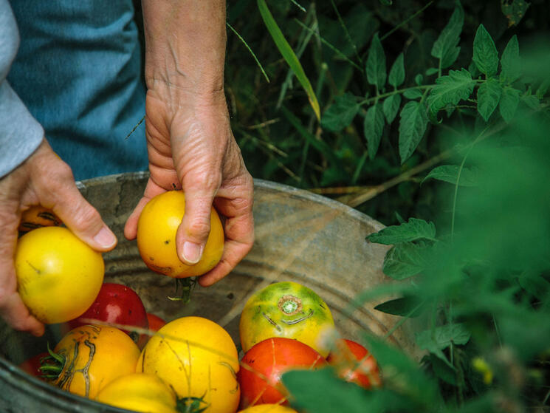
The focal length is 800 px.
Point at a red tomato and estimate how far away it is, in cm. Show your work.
Location: (272, 369)
Opposite edges: (241, 392), (306, 344)
Size in the image = sqrt((306 - 241)**2 + (392 - 344)**2) = 81 px
Actual size ~ 6.7 cm
Depth = focal length * actual size / size in the image = 800 * 6.7 / 81 = 66.2 cm
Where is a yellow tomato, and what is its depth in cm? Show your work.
Location: (57, 273)
Opposite edges: (38, 228), (75, 318)
Size in the image = sqrt((75 - 38)**2 + (318 - 228)**2) = 97 px
Actual size ~ 7.8 cm
Depth = focal length * actual size / size in the image = 800 * 7.8 / 97 = 64.3 cm
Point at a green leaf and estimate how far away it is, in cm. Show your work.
Location: (404, 233)
Opposite edges: (367, 239), (435, 227)
Size in the image = sqrt((435 - 367)**2 + (239 - 227)**2) = 69 px
Actual size ~ 5.4 cm
Depth = focal length * actual size / size in the image = 800 * 5.4 / 69 = 62.6 cm
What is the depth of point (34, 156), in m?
0.650
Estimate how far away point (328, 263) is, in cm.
81.7
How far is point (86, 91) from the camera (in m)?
0.862
